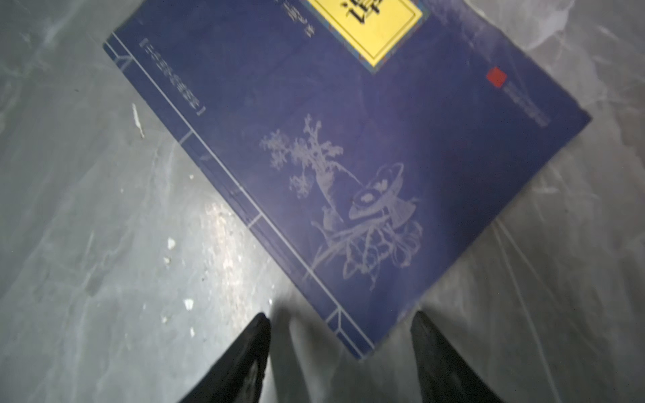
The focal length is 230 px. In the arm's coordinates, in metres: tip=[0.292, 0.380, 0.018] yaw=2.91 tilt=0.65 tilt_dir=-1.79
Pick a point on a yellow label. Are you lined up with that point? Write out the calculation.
Yellow label: pixel (373, 24)
Going straight down, the gripper lands at: (334, 321)
Gap right in the image ≈ 0.019 m
Gap up in the image ≈ 0.127 m
Image right, in the arm's axes = (cos(yaw), sin(yaw)) = (cos(2.91), sin(2.91)) = (-0.973, 0.230)
Image up, in the arm's axes = (-sin(yaw), cos(yaw)) = (-0.230, -0.973)
Move = gap right * image right + gap up * image up = 0.019 * (-0.973, 0.230) + 0.127 * (-0.230, -0.973) = (-0.048, -0.119) m
Goal = tip + move = (0.292, 0.380) + (-0.048, -0.119) = (0.244, 0.261) m
Length of the move = sqrt((-0.048)^2 + (-0.119)^2) = 0.128 m
Lined up (within 0.02 m)? 0.128 >= 0.02, so no
